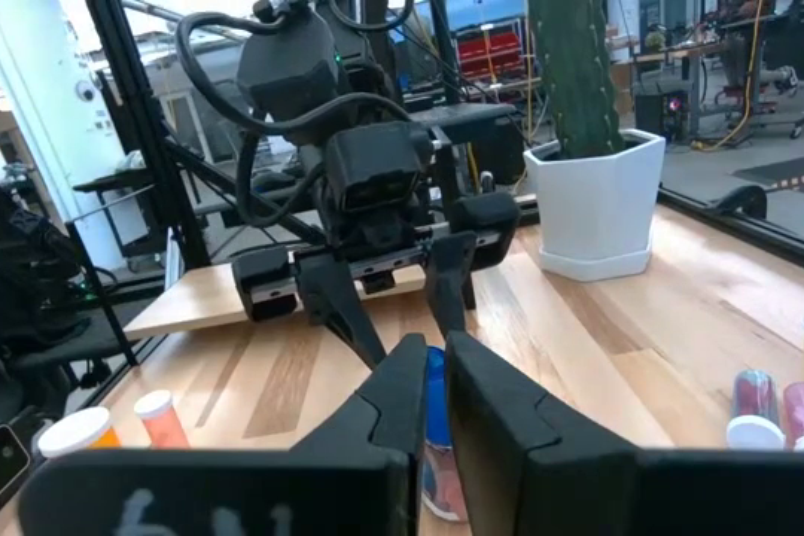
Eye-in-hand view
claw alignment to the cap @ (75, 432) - 9.4 inches to the left, 7.0 inches down
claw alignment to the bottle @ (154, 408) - 7.6 inches to the left, 6.9 inches down
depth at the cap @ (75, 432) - 13.7 inches
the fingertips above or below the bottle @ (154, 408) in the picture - above
